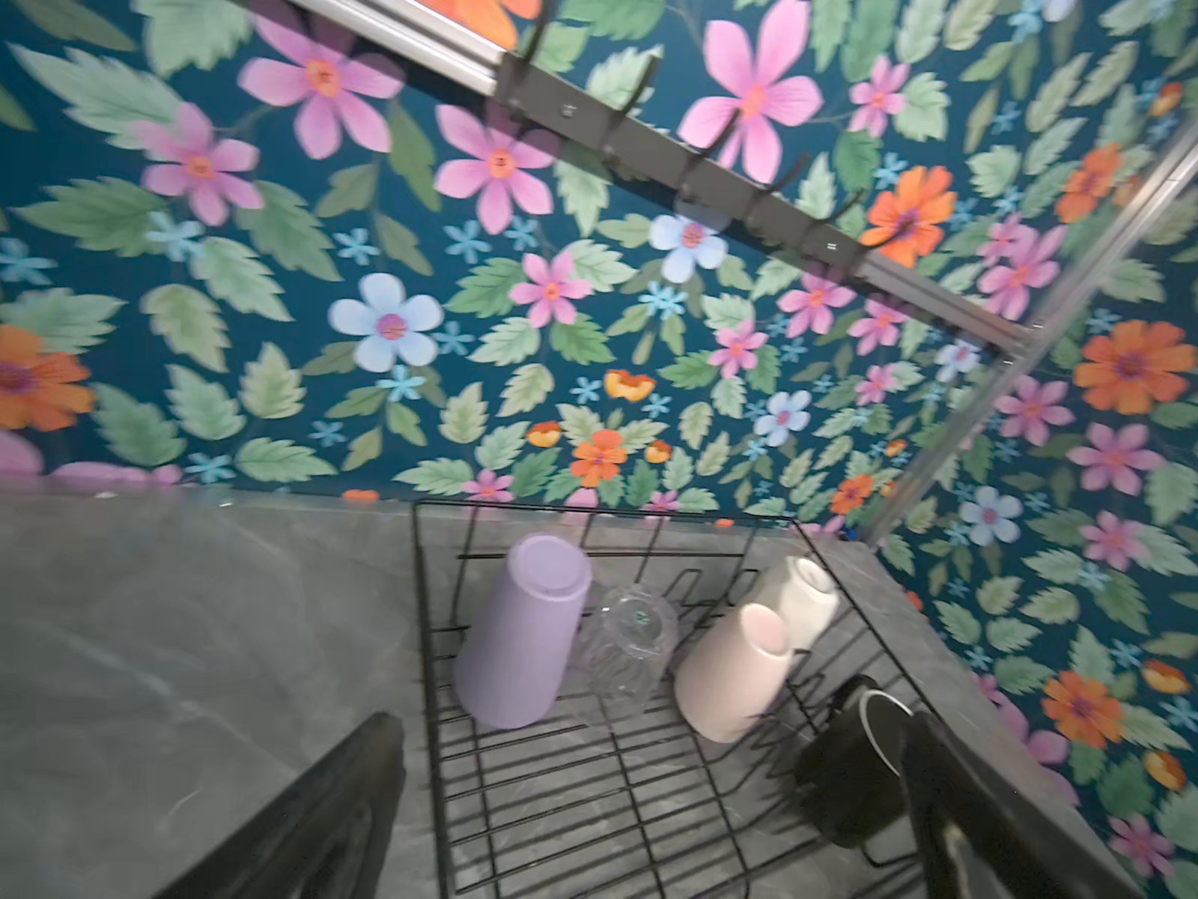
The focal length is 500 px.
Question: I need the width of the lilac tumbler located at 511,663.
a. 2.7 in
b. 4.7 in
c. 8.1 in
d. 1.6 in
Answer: a

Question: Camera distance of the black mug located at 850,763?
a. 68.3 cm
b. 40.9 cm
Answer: b

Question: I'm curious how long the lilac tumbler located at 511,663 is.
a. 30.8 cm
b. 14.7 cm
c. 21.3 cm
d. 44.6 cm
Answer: b

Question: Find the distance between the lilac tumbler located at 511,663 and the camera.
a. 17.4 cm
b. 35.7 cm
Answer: b

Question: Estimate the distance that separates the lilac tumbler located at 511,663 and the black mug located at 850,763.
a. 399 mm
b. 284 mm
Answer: b

